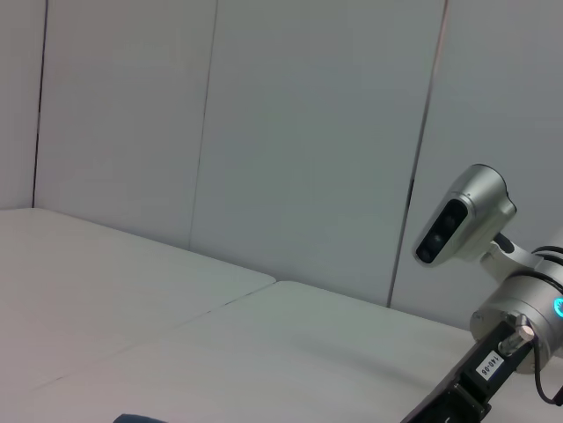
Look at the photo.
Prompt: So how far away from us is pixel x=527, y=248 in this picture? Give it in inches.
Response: Roughly 30.3 inches.

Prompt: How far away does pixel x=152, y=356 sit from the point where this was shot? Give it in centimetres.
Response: About 55.9 centimetres.

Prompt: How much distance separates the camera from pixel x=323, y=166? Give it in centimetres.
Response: Around 88.2 centimetres.

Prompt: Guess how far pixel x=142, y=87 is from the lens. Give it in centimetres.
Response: It's about 101.5 centimetres away.

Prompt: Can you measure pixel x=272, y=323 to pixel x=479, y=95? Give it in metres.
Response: Somewhere around 0.439 metres.

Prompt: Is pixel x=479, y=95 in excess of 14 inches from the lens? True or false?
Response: true

